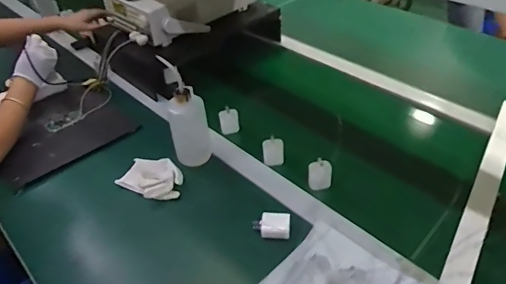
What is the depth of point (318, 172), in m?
0.805
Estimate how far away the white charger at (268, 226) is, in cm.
73.7
